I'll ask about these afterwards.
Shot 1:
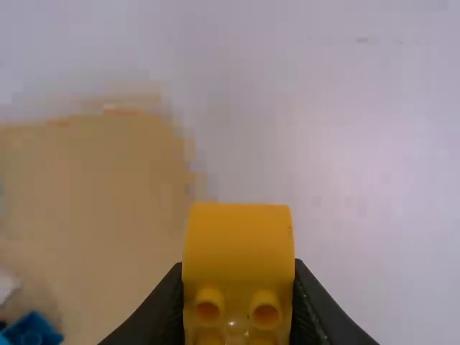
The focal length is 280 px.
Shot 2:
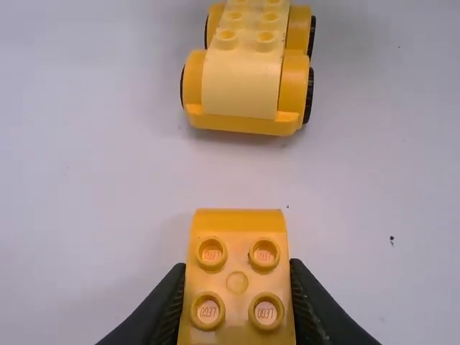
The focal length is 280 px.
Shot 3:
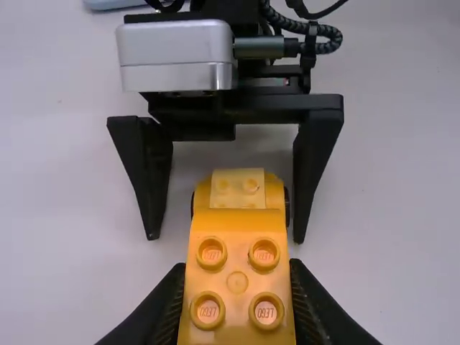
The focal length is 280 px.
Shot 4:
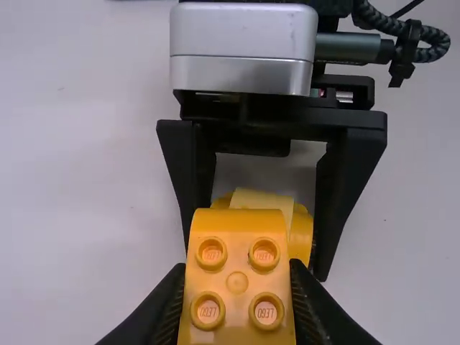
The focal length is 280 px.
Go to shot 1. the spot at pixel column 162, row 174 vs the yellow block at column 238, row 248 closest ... The yellow block at column 238, row 248
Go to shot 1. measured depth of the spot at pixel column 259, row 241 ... 8.4 centimeters
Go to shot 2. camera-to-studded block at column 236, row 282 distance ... 8.3 centimeters
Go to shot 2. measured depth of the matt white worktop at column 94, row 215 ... 12.3 centimeters
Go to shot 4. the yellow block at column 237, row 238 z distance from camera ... 9.2 centimeters
